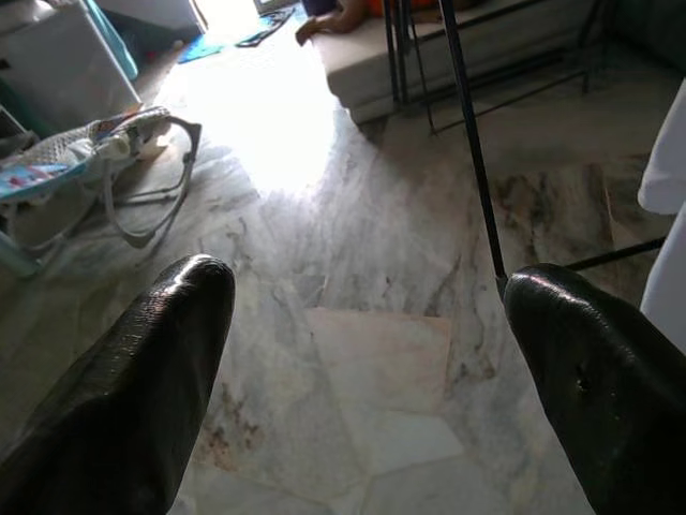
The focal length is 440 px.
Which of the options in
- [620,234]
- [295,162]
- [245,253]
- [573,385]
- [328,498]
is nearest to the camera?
[573,385]

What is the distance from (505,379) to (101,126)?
155.8cm

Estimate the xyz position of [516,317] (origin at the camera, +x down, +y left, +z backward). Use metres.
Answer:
(0.014, -0.038, -0.097)

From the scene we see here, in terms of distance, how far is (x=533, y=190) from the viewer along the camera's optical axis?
3.400 feet

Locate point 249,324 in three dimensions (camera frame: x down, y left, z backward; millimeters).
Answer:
(159, 226, -1011)

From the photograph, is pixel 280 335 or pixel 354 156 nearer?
pixel 280 335

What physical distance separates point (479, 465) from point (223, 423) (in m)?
0.491

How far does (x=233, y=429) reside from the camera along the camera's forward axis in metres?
0.850

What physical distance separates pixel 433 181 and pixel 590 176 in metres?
0.372

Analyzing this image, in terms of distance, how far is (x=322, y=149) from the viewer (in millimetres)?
1417

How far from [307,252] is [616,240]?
2.286 ft

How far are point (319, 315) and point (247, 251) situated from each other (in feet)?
1.093

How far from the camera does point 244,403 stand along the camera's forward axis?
87.9 centimetres

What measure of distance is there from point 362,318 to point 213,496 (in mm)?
437

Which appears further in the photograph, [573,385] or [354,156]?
[354,156]

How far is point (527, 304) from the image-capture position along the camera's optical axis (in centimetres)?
9.0

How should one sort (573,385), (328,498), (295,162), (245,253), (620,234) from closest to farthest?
(573,385) → (328,498) → (620,234) → (245,253) → (295,162)

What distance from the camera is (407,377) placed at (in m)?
0.827

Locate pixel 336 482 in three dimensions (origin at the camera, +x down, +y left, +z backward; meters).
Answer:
(0.388, 0.018, -0.740)

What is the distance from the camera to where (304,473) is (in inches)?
30.00

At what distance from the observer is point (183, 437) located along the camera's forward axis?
0.074 m

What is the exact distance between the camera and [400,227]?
1.082m

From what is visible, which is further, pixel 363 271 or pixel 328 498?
pixel 363 271
